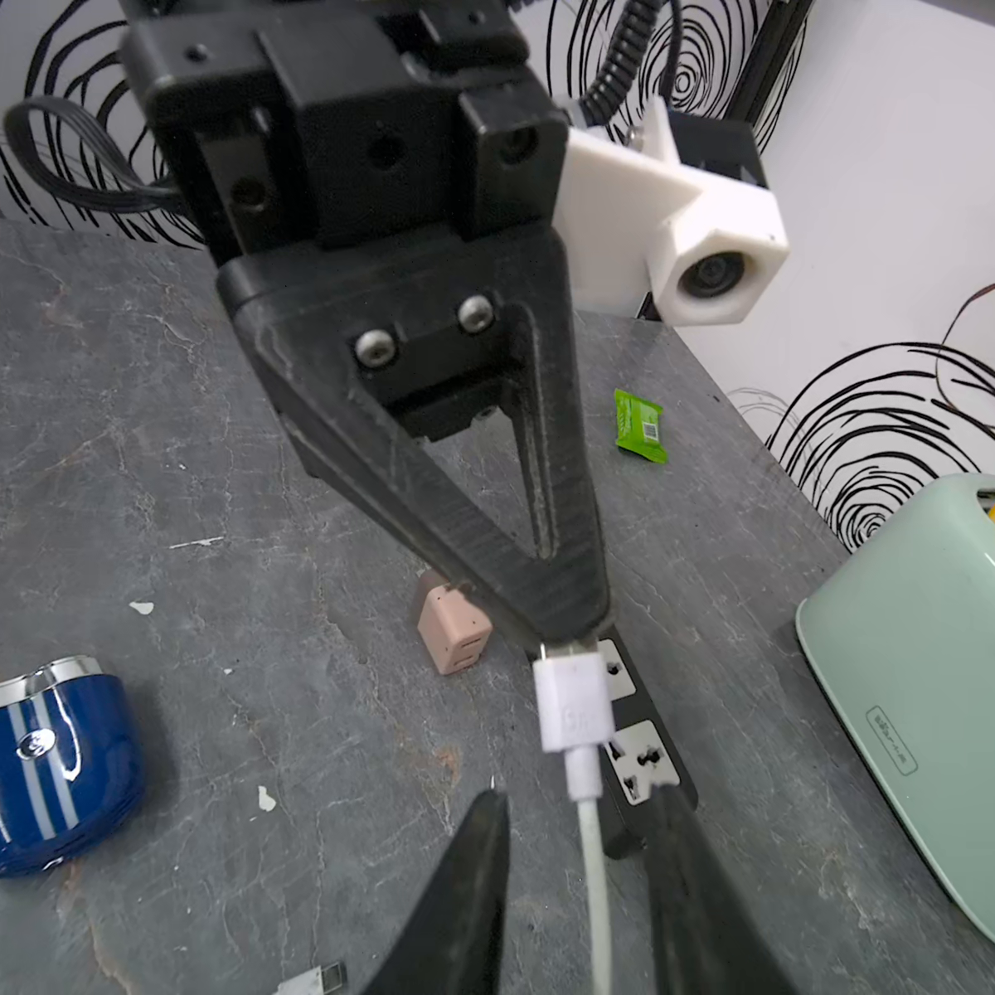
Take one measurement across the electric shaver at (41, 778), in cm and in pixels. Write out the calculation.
True size: about 6.9 cm
Opposite edges: (6, 681), (70, 858)
Size in the image = sqrt((70 - 6)^2 + (858 - 681)^2) = 188 px
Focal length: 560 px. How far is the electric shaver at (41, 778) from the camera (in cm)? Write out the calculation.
Distance from the camera = focal length * true size / size in the image = 560 * 6.9 / 188 = 20.6 cm
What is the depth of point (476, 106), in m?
0.097
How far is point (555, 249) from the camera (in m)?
0.120
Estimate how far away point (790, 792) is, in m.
0.351
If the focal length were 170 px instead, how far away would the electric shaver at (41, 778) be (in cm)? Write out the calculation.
Distance from the camera = focal length * true size / size in the image = 170 * 6.9 / 188 = 6.2 cm
